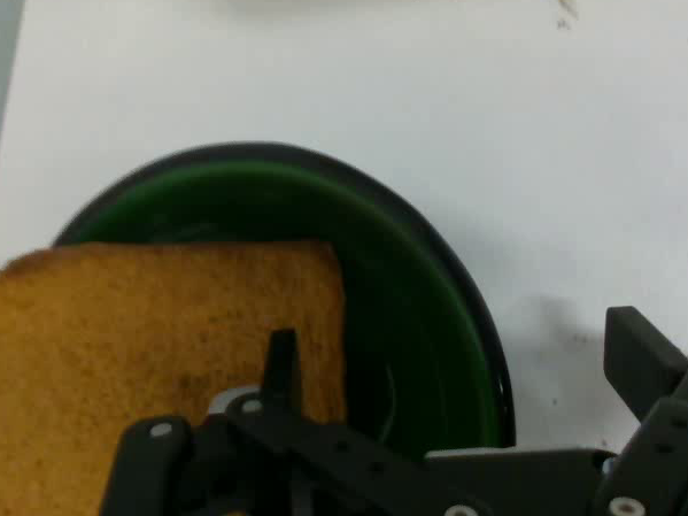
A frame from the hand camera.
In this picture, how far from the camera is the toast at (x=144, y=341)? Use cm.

19.6 centimetres

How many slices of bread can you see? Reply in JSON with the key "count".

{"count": 1}

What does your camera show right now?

A browned slice of bread rests in a dark-rimmed green dish on a white surface, with black gripper parts in the foreground.

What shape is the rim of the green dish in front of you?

The rim is round.

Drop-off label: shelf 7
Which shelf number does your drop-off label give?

The label gives shelf 7.

